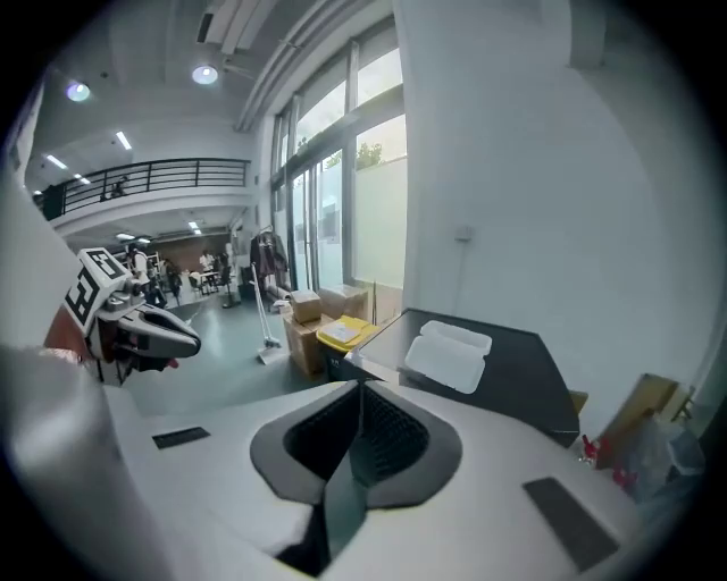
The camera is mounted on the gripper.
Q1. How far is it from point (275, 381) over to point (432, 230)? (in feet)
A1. 5.7

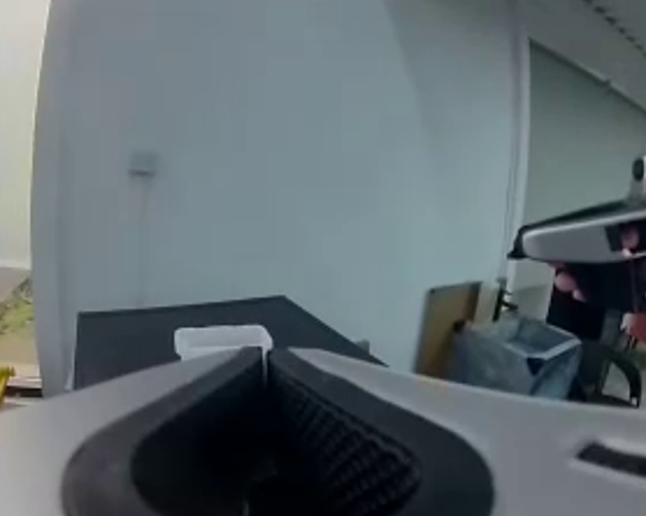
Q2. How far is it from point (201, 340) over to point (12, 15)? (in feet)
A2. 5.1

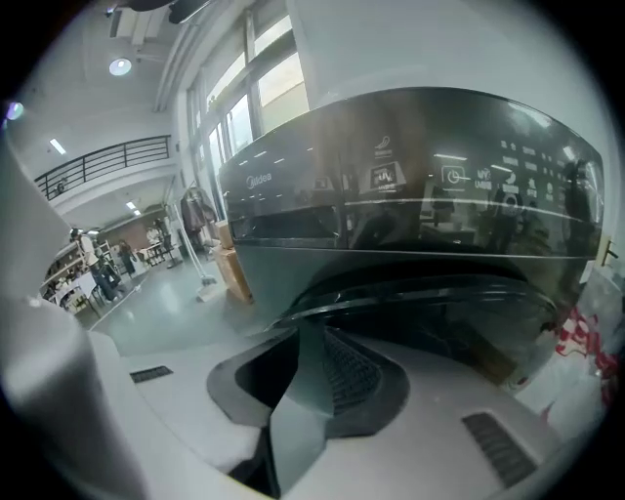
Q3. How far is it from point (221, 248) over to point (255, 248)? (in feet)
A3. 4.1

